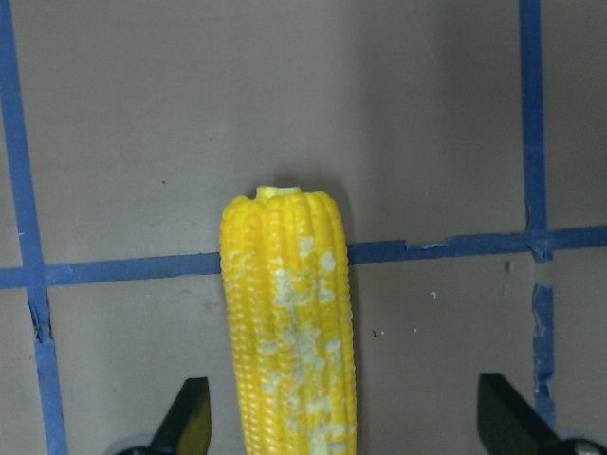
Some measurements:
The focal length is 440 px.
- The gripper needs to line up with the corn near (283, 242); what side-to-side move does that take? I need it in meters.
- 0.021 meters left.
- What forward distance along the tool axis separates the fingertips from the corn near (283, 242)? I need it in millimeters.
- Approximately 6 millimeters.
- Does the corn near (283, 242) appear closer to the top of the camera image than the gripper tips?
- Yes.
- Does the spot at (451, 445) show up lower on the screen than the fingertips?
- Yes.
